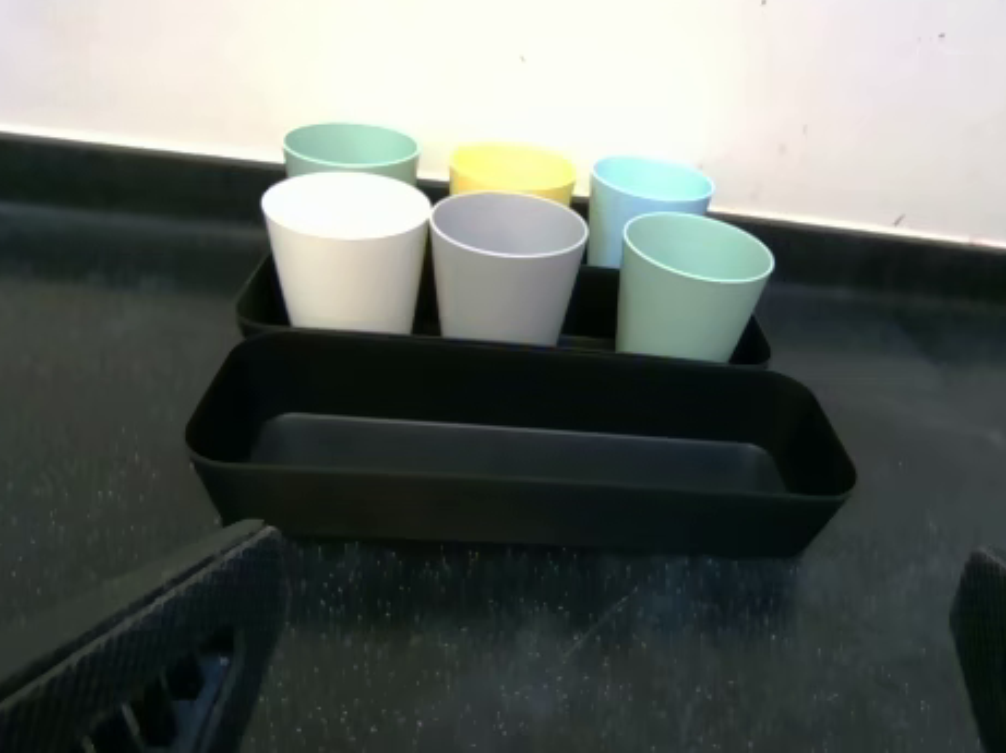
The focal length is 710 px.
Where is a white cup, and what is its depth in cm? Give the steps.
Position in the image: (348, 217)
Endpoints: (270, 246), (423, 256)
Size in pixels = sqrt((423 - 270)^2 + (256 - 246)^2) = 153 px
Real size: about 7.1 cm
Depth = focal length * real size / size in pixels = 710 * 7.1 / 153 = 32.9 cm
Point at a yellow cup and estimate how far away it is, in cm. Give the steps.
Position in the image: (494, 166)
Endpoints: (450, 165), (574, 177)
Size in pixels = sqrt((574 - 450)^2 + (177 - 165)^2) = 125 px
Real size: about 8.0 cm
Depth = focal length * real size / size in pixels = 710 * 8.0 / 125 = 45.4 cm
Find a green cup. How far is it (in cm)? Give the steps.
Position in the image: (677, 315)
Endpoints: (619, 279), (760, 294)
Size in pixels = sqrt((760 - 619)^2 + (294 - 279)^2) = 142 px
Real size: about 7.3 cm
Depth = focal length * real size / size in pixels = 710 * 7.3 / 142 = 36.5 cm
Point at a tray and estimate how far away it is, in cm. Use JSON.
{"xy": [396, 437], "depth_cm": 34.2}
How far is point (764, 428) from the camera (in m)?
0.370
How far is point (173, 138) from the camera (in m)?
0.479
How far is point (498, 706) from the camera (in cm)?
23.9
